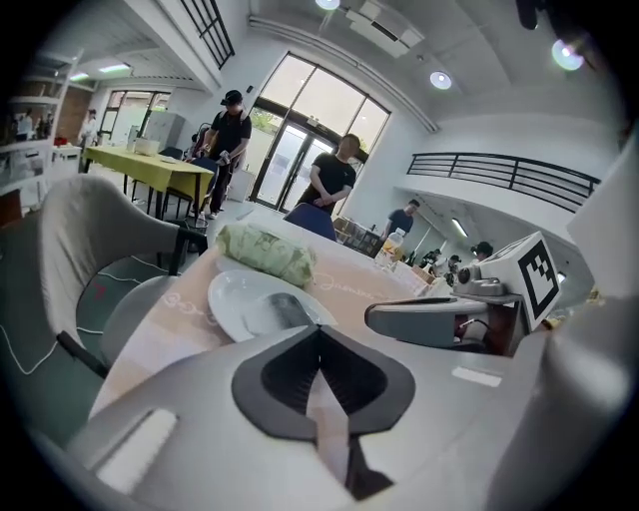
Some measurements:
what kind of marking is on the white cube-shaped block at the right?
a black and white square marker pattern

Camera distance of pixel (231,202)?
~302.9 centimeters

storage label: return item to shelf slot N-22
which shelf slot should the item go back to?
it should go back to shelf slot N-22.

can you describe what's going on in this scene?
a gripper with dark jaws is in front of a table that holds a white plate and a pale green wrapped-looking item. a few people in dark shirts are standing around a bright, high-ceilinged room with big glass doors. there's also a grey chair on the left and a railing along an upper level.

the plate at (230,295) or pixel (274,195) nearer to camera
the plate at (230,295)

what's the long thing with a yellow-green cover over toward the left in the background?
a table with a tablecloth

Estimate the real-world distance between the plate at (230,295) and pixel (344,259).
~38.9 centimeters

